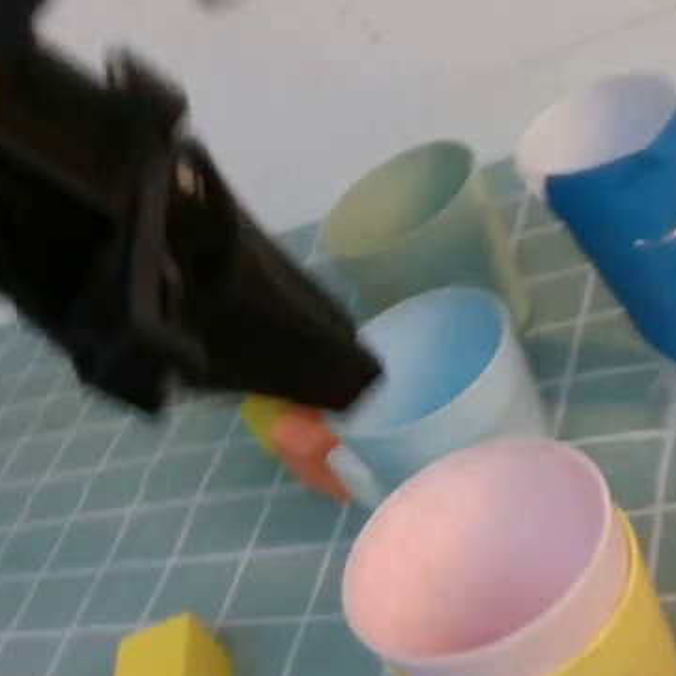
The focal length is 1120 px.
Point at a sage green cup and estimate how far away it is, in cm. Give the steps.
Location: (426, 251)
Edge pixels: (357, 286), (501, 223)
Size in pixels = sqrt((501 - 357)^2 + (286 - 223)^2) = 157 px
Actual size: about 7.0 cm
Depth = focal length * actual size / size in pixels = 1120 * 7.0 / 157 = 49.9 cm
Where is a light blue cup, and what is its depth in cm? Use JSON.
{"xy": [439, 415], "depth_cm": 39.1}
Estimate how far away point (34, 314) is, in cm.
27.3
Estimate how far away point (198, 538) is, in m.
0.572
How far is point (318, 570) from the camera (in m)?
0.503
